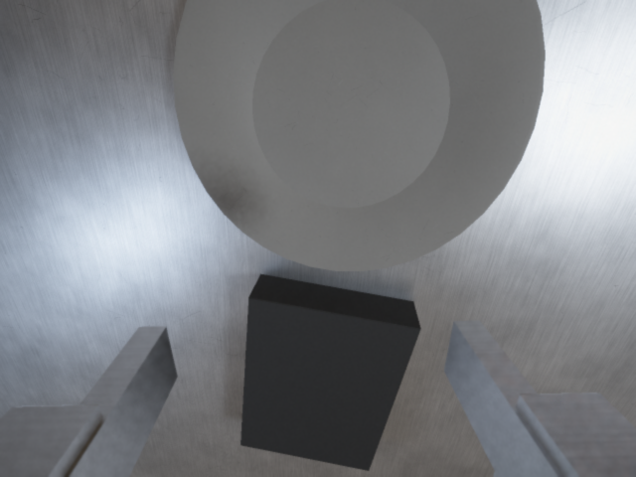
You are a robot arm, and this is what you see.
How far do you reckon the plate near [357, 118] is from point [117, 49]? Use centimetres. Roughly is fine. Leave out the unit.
17
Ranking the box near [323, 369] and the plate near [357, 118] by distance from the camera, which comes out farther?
box
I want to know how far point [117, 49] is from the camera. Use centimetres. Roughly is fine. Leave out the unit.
22
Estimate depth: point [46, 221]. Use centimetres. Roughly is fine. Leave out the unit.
28
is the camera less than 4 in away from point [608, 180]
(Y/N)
N.
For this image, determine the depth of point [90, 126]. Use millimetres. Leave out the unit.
241
